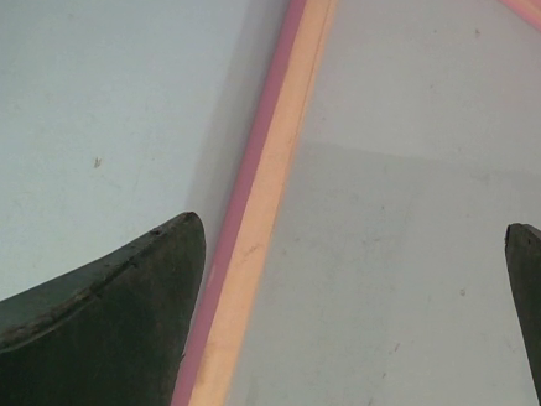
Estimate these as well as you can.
Q: Please tell me the depth of the point at (255, 123) as seen from the camera. [mm]
A: The point at (255, 123) appears at a camera distance of 248 mm.
Q: How far into the scene is the point at (391, 391), counting from the camera? [mm]
A: In camera coordinates, the point at (391, 391) has a depth of 289 mm.
Q: Depth reading at the point at (249, 358)? [mm]
A: In camera coordinates, the point at (249, 358) has a depth of 252 mm.
